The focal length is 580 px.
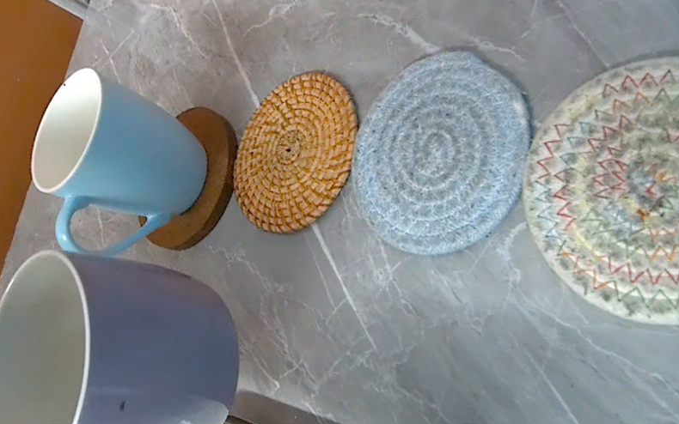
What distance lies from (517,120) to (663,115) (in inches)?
2.42

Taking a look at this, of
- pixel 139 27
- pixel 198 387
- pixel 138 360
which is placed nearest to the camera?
pixel 138 360

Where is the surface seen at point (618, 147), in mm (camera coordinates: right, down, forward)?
(120, -29, 270)

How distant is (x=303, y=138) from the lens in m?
0.387

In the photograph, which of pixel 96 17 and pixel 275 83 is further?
pixel 96 17

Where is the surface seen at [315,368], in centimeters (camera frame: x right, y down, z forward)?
(-1.6, 8.1, 34.4)

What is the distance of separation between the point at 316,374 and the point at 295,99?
0.171 metres

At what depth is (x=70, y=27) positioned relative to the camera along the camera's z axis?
717mm

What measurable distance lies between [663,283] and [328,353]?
0.169 m

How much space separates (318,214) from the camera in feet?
1.192

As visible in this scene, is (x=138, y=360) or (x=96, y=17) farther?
(x=96, y=17)

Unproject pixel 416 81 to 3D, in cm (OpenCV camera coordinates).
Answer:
(4.3, -7.3, 34.3)

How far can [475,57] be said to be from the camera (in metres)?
0.323

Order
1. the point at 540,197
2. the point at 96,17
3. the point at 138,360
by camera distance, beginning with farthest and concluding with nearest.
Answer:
the point at 96,17, the point at 540,197, the point at 138,360

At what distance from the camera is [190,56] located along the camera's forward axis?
1.662 ft

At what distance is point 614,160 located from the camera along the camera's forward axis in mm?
270

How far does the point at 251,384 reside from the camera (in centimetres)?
36.9

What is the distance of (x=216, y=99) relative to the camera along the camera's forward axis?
0.466 m

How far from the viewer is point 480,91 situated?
0.316 metres

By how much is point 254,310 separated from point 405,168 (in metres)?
0.134

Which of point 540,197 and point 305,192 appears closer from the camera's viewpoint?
point 540,197

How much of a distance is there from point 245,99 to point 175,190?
89mm

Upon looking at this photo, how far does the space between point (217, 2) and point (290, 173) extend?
0.210m
